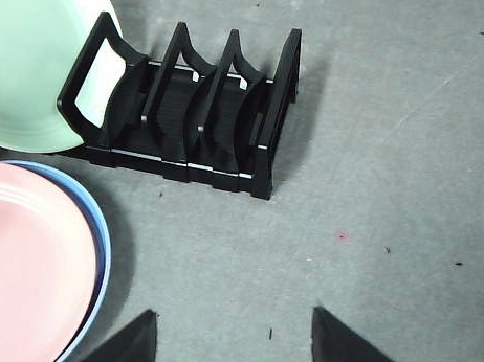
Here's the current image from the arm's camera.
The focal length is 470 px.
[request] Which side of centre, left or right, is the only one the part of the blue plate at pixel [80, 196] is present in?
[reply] Left
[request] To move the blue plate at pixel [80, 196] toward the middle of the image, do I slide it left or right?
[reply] Right
